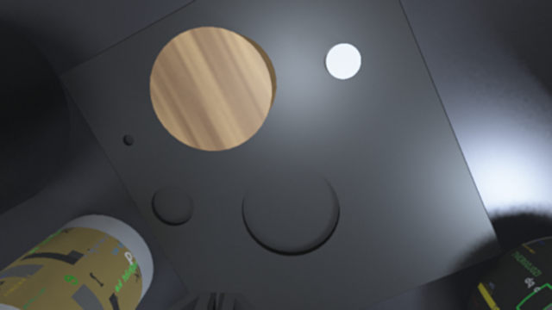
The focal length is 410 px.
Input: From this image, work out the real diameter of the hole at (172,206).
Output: 2.0 centimeters
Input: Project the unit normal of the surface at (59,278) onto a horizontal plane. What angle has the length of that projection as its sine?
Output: 90 deg
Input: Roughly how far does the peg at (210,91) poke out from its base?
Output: 3.3 centimeters
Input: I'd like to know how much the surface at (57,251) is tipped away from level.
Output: 90 deg
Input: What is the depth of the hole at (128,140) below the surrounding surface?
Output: 0.3 centimeters
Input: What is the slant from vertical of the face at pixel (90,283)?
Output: 0 deg
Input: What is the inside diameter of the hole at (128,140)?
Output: 0.5 centimeters
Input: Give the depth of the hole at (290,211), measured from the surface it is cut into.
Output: 0.4 centimeters
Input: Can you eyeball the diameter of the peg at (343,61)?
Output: 1.3 centimeters
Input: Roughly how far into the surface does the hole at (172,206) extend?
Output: 0.4 centimeters
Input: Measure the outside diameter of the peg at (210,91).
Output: 4.4 centimeters
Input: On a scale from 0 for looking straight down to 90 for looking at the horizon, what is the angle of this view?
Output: 14 deg
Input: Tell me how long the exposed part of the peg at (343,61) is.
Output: 1.8 centimeters
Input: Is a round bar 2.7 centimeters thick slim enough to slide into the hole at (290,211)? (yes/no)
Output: yes
